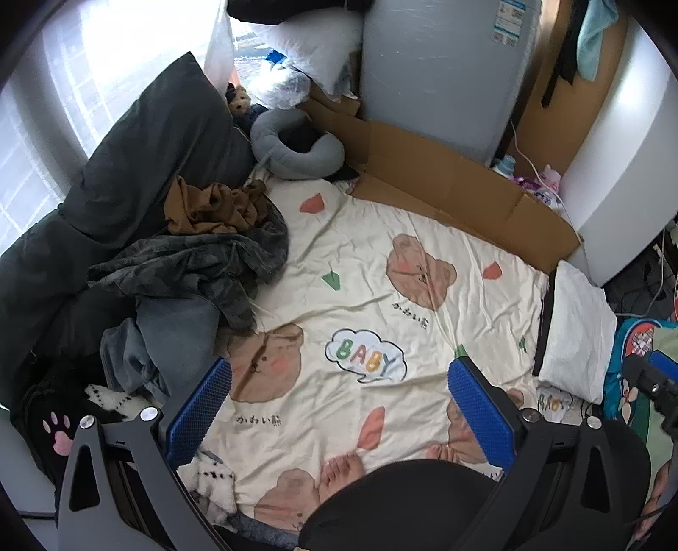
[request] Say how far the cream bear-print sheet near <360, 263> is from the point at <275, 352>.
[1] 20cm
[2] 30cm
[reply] 2
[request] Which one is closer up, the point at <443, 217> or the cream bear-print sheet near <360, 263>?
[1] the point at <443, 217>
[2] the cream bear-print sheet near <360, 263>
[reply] 2
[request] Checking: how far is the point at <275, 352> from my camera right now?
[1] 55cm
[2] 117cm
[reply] 1
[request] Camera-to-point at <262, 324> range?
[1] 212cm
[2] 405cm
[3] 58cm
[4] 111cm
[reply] 3
